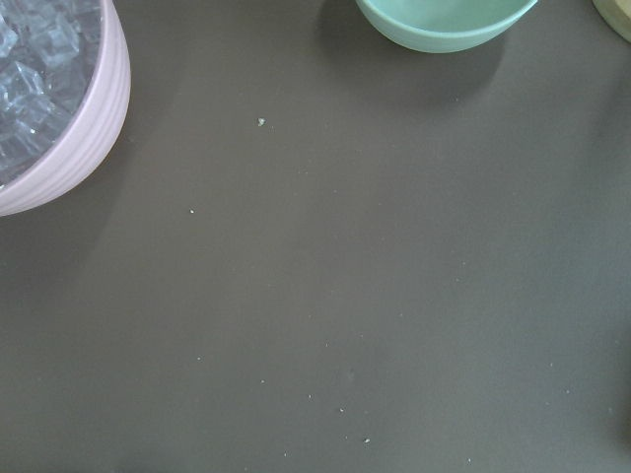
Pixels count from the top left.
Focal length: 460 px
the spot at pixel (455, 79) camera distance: 32 cm
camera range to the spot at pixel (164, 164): 33 cm
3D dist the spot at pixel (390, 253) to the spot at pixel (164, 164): 18 cm
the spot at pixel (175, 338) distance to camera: 31 cm
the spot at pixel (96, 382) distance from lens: 31 cm
